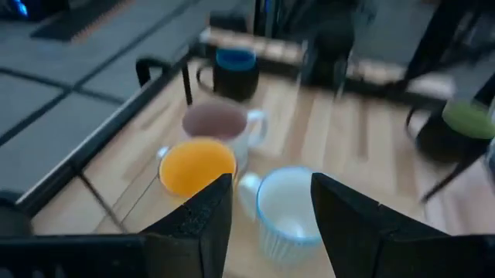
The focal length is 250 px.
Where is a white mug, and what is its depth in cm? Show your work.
Location: (217, 119)
Edge pixels: (192, 107), (257, 144)
Apparent size = √((257 - 192)² + (144 - 107)²) = 75 px
Real size ≈ 11.6 cm
Distance from the camera = focal length · real size / apparent size = 250 · 11.6 / 75 = 38.7 cm
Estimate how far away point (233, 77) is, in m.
0.513
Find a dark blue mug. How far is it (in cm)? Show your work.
Location: (236, 70)
Edge pixels: (221, 96), (236, 49)
Apparent size = √((236 - 221)² + (96 - 49)²) = 49 px
Real size ≈ 10.6 cm
Distance from the camera = focal length · real size / apparent size = 250 · 10.6 / 49 = 54.1 cm
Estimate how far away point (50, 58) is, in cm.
219.7
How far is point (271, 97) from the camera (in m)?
0.612
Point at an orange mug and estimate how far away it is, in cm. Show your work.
Location: (198, 159)
Edge pixels: (158, 177), (233, 155)
Apparent size = √((233 - 158)² + (177 - 155)²) = 78 px
Real size ≈ 8.4 cm
Distance from the camera = focal length · real size / apparent size = 250 · 8.4 / 78 = 26.9 cm
